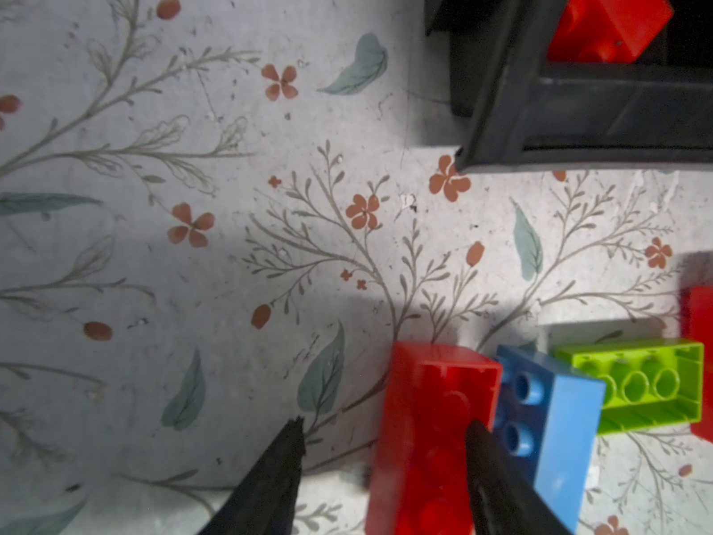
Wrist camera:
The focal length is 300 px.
**Would the lime-green lego at (x=650, y=372) survive a crop that discards everything to the right of the gripper?
(A) no
(B) yes**
(A)

**From which side of the photo should a sideways-moving cover start so that the red lego at (x=442, y=388) stays visible longer than the lime-green lego at (x=650, y=372), left or right?
(A) right
(B) left**
(A)

